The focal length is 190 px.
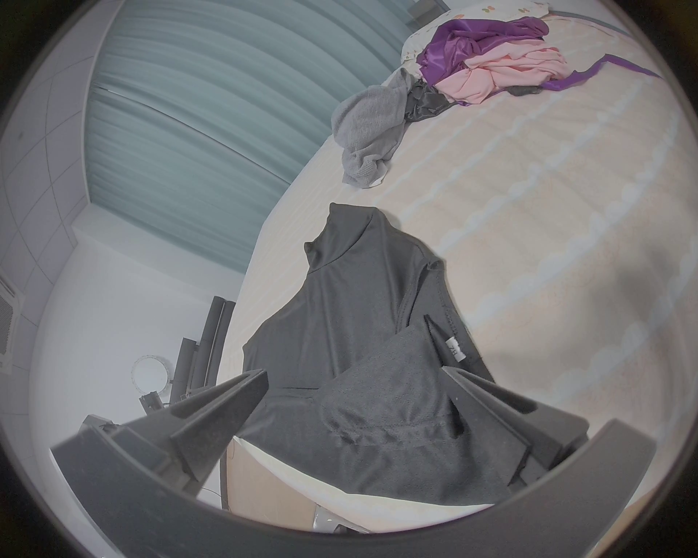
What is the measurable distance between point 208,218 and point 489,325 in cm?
237.7

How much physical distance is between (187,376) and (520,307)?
2.634 m

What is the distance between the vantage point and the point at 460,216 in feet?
0.559

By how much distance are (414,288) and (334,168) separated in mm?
532

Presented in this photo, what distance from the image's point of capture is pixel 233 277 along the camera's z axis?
94.47 inches

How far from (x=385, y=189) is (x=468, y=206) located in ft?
0.513

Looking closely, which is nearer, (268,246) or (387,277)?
(387,277)

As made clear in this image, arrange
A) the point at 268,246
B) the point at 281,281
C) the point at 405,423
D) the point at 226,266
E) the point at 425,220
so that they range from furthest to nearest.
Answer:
the point at 226,266, the point at 268,246, the point at 281,281, the point at 425,220, the point at 405,423

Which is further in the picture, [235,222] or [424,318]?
[235,222]

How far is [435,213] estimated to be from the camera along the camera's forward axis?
19.8cm

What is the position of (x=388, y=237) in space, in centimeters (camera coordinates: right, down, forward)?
(4.7, -4.9, 21.7)

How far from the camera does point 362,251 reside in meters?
0.263

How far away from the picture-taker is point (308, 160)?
1.377m

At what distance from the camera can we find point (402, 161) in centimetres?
28.6

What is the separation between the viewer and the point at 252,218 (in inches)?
69.91

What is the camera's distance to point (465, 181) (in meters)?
0.178

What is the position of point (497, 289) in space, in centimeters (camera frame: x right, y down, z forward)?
(11.7, 0.8, 12.4)

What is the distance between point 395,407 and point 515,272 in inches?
5.97

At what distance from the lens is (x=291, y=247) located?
55.2 centimetres

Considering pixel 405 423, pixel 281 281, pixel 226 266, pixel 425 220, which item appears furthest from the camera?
pixel 226 266

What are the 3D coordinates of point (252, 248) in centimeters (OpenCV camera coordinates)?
(-115.6, -37.2, 211.3)

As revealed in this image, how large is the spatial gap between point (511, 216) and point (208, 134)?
1.910 meters
